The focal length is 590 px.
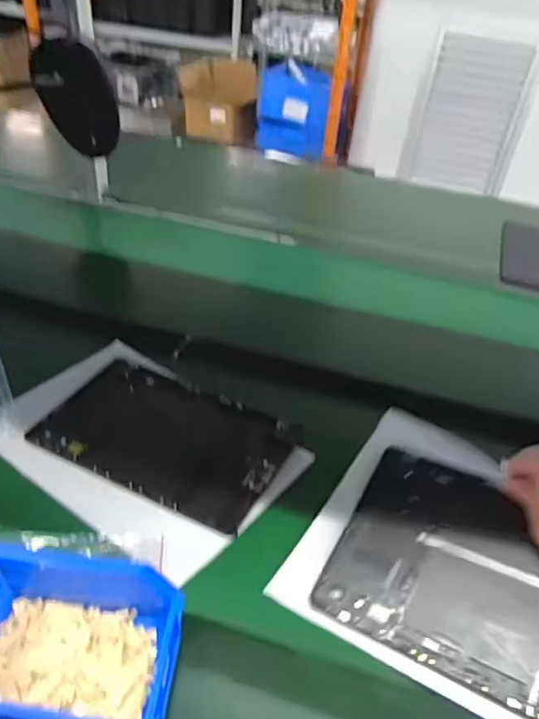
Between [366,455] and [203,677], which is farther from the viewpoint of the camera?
[366,455]

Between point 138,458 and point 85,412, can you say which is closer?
point 138,458

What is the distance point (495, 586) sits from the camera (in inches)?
16.56

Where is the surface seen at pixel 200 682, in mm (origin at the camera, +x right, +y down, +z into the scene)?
(-48, 225, 377)

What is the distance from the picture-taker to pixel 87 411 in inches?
24.79

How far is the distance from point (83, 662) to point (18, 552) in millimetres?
93

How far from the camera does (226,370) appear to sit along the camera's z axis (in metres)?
0.684

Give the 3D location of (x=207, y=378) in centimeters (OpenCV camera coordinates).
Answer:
(-7.2, 2.5, 67.3)

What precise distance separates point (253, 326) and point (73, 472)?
83.1 cm

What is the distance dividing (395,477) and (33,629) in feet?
1.009

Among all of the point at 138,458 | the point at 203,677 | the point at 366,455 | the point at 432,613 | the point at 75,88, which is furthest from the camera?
the point at 75,88

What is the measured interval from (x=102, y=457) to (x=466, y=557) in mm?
346

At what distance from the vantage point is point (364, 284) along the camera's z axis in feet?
4.089

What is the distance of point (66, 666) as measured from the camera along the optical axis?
36.6 centimetres

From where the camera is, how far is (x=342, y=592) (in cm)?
44.3

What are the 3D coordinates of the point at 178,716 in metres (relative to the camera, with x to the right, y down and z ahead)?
(-0.061, 0.239, 0.359)

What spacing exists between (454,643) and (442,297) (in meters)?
0.894

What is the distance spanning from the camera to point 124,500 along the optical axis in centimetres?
50.7

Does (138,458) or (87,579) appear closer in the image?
(87,579)

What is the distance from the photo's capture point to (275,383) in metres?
0.664

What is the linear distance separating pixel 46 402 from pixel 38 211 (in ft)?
2.000

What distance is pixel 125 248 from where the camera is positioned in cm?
130.7

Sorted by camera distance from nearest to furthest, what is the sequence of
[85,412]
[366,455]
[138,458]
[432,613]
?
[432,613], [366,455], [138,458], [85,412]
